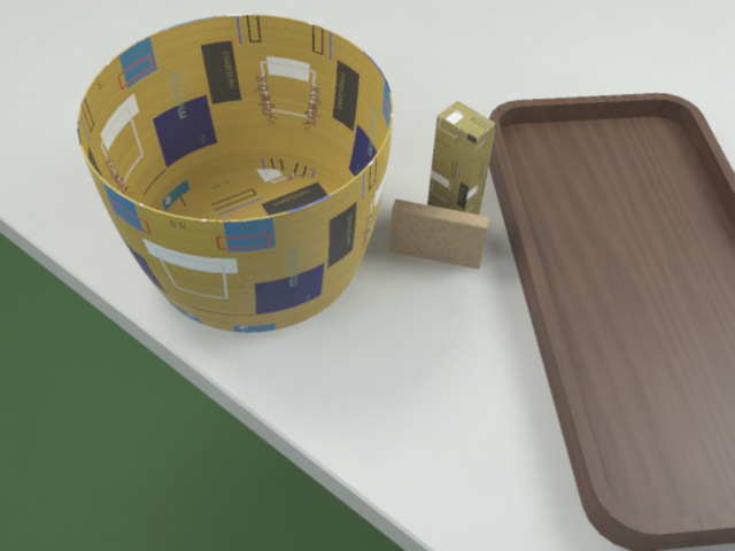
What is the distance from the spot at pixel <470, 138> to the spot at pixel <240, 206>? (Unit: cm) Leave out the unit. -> 19.8
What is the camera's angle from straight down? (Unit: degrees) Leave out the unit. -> 38
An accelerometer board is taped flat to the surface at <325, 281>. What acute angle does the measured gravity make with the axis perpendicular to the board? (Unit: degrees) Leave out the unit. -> 80
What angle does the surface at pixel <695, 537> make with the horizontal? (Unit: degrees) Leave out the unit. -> 90
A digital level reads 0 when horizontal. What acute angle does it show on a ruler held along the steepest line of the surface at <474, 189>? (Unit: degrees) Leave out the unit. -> 90
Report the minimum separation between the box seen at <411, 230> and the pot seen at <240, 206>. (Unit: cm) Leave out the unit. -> 1.1
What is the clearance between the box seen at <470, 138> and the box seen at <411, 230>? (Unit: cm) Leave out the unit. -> 0.6
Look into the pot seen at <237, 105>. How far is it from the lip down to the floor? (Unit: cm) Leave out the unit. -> 13.2
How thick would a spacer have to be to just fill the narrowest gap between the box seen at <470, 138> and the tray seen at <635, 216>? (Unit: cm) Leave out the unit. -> 2.4
